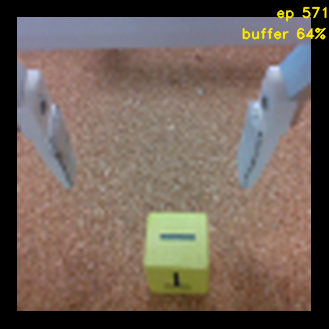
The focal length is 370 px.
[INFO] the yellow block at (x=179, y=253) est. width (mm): 34
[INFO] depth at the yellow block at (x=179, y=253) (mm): 198
